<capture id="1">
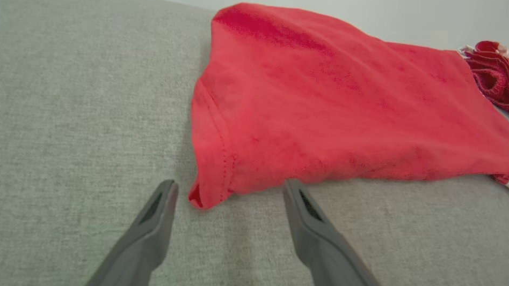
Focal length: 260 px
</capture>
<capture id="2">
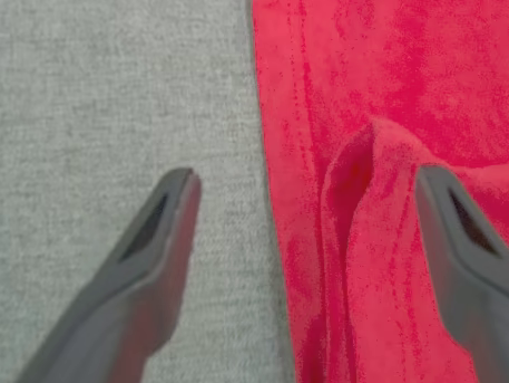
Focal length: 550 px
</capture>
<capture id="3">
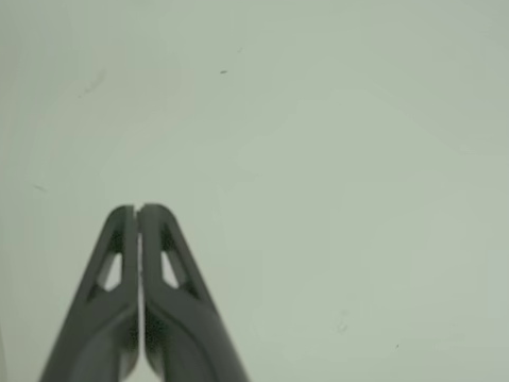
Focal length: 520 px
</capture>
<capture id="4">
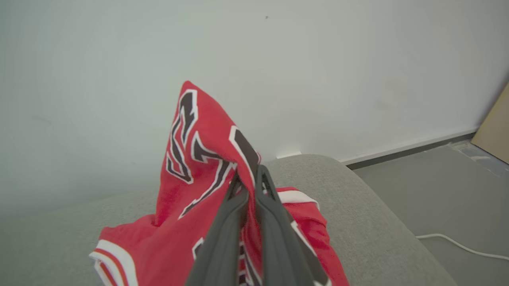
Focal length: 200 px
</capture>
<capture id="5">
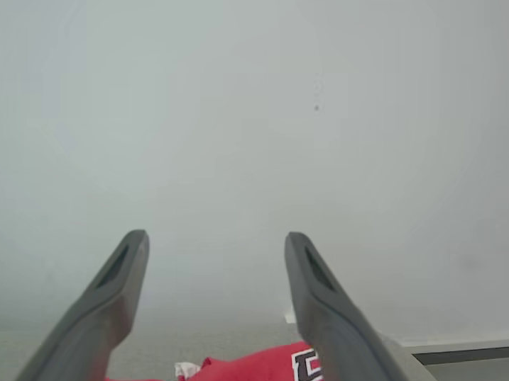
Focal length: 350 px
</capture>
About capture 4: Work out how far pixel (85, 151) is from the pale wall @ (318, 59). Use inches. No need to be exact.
24

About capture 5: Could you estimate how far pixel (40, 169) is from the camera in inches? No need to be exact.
18

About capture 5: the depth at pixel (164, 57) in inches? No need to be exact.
18

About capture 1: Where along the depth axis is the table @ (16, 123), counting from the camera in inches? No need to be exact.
5

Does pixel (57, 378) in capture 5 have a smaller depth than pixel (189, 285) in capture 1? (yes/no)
yes

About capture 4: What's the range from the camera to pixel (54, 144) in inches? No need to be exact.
18

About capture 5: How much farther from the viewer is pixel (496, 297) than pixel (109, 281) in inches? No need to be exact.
22

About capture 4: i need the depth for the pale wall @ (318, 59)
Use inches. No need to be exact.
18

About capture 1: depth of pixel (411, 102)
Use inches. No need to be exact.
10

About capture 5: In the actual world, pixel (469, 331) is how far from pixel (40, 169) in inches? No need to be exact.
31

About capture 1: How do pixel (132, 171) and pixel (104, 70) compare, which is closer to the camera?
pixel (132, 171)

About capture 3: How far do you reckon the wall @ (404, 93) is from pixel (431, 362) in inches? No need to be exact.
16

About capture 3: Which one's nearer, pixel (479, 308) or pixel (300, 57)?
pixel (300, 57)

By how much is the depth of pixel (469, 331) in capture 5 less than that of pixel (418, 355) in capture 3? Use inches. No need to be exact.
7

